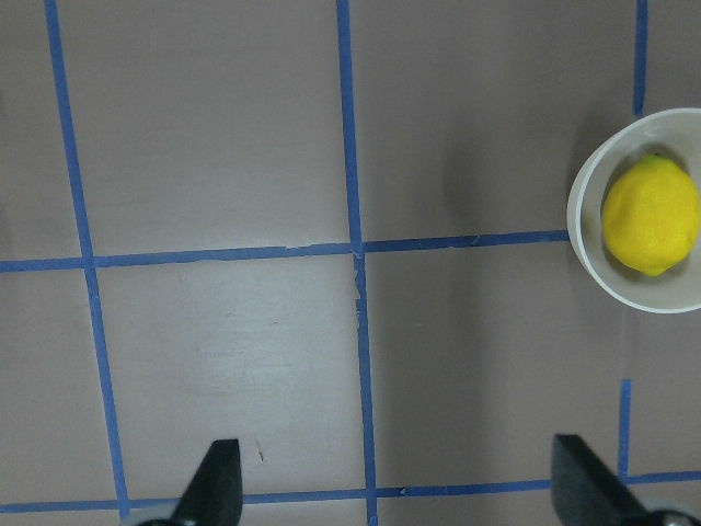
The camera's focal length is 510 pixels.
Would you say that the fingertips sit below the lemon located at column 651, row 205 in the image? yes
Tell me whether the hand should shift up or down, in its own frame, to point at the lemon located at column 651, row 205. up
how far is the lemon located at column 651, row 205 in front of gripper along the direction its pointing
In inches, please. approximately 9.1 inches
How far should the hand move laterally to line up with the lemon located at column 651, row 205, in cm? 21.3 centimeters to the right
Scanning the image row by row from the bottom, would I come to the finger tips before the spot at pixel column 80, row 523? no
